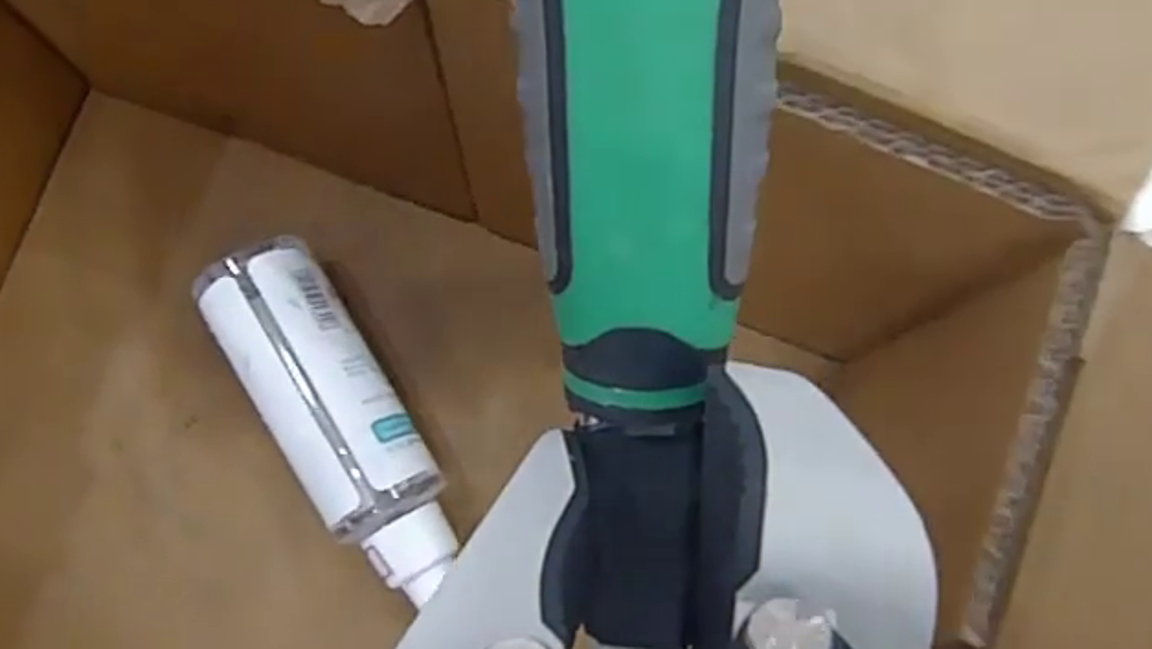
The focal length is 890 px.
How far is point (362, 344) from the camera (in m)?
0.286
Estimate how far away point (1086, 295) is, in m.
0.184
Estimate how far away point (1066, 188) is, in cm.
18.0
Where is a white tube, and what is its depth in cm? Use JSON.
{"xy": [311, 377], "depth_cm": 27.4}
